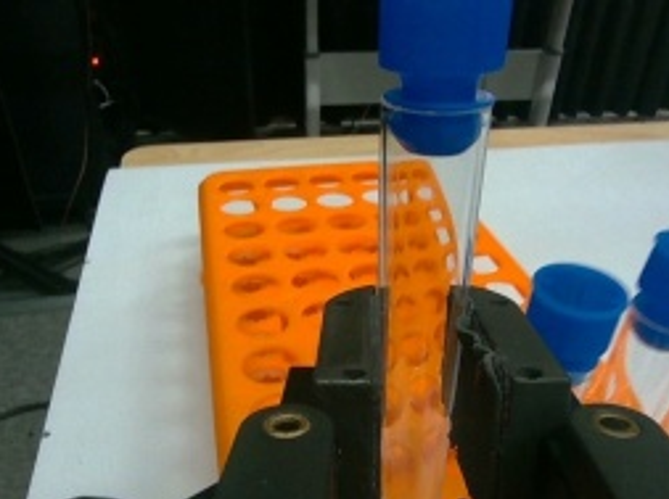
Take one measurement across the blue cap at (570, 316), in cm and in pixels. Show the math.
Physical span ≈ 1.5 cm
Opposite edges: (532, 298), (611, 335)
Apparent span = √((611 − 532)² + (335 − 298)²) = 87 px
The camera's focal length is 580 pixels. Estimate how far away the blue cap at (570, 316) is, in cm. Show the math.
Distance = focal length × physical span / apparent span = 580 × 1.5 / 87 = 10.0 cm
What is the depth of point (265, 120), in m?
2.104
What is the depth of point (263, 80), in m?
2.024
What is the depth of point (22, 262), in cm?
121.8
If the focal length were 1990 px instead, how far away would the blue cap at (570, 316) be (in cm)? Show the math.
Distance = focal length × physical span / apparent span = 1990 × 1.5 / 87 = 34.3 cm
